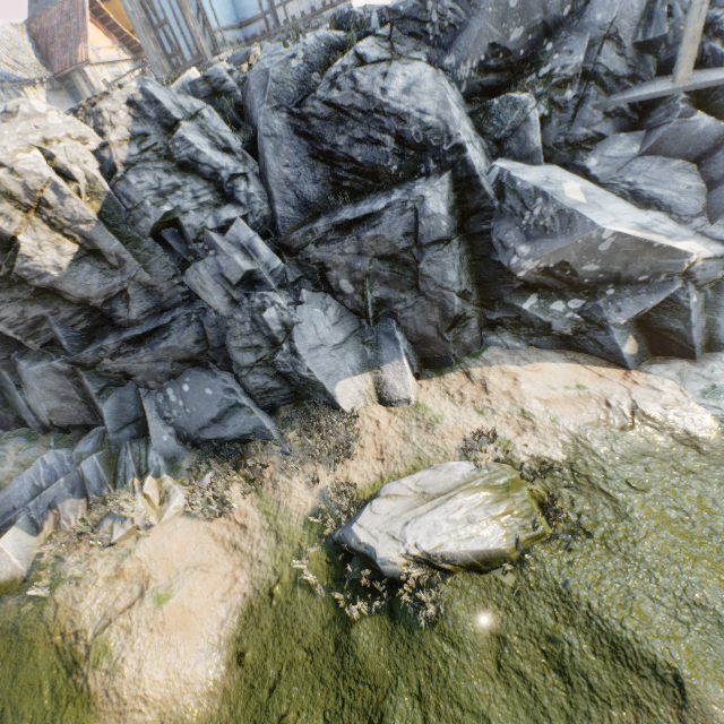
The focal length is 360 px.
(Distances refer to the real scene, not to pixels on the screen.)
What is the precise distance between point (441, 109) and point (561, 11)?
162 inches

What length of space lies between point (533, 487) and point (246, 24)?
1869cm

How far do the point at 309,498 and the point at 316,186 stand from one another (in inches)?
300

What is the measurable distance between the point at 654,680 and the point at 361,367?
24.9 ft

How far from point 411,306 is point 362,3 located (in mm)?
10949

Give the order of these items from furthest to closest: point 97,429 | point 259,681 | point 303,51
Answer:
point 97,429
point 303,51
point 259,681

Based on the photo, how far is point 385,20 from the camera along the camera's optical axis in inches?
336

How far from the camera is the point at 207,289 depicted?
8508mm

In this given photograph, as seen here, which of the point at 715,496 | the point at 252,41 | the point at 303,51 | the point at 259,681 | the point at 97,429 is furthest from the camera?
the point at 252,41

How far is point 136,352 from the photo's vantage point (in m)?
9.39

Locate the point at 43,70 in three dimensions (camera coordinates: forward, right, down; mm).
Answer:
(20781, -18281, -16722)

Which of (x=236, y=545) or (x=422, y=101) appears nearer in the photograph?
(x=236, y=545)

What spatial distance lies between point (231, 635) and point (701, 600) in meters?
8.04

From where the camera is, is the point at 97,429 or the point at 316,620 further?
the point at 97,429

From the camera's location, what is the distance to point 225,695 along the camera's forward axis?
6148 mm

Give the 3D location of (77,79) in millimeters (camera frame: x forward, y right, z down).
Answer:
(21250, -16701, -16568)

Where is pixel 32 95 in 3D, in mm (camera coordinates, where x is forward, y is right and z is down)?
(20406, -18589, -15018)

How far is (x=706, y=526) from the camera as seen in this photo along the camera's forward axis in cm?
676

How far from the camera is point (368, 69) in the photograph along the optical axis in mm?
8250

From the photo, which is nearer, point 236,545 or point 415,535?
point 415,535

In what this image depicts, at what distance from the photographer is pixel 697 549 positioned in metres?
6.42

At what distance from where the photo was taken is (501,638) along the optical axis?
590 centimetres

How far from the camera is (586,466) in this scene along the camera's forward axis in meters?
7.83
